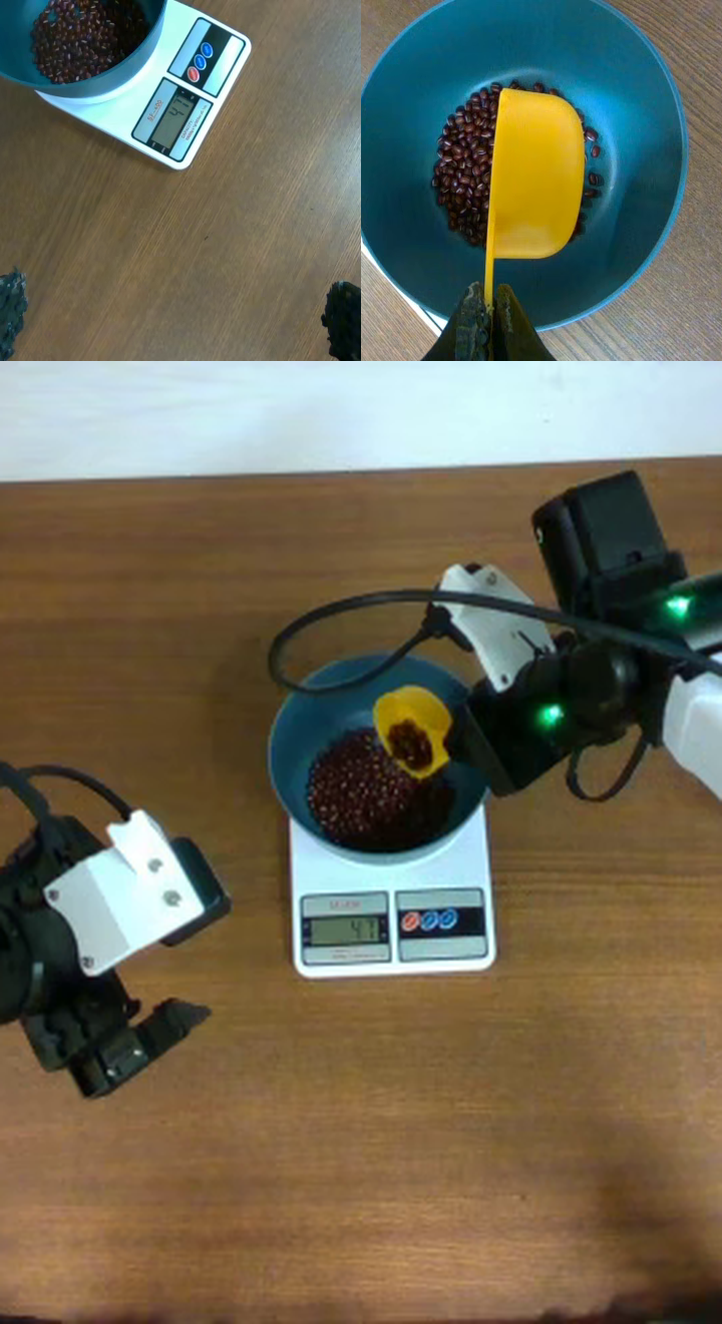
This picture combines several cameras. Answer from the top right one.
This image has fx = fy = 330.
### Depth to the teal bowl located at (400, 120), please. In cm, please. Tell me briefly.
Along the camera's viewing axis, the teal bowl located at (400, 120) is 19.2 cm out.

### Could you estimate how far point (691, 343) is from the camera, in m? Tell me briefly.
Point (691, 343) lies at roughly 0.235 m from the camera.

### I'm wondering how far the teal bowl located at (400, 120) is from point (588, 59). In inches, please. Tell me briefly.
The distance separating point (588, 59) and the teal bowl located at (400, 120) is roughly 4.6 in.

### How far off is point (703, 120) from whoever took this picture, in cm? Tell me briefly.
From where the picture was taken, point (703, 120) is about 24.2 cm away.

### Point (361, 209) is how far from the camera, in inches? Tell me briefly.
The distance between the lens and point (361, 209) is 6.5 in.

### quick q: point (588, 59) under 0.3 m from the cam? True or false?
true

